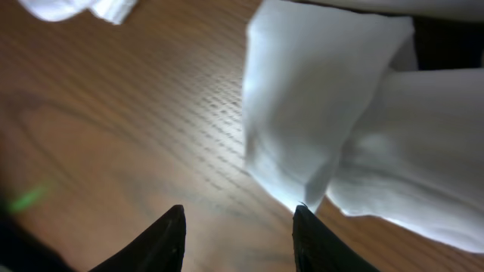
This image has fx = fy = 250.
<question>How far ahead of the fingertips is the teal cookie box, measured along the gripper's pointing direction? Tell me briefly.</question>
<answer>No teal cookie box in view, so I can't say.</answer>
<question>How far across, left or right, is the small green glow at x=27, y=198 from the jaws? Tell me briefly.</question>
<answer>It's 0.203 m to the left.</answer>
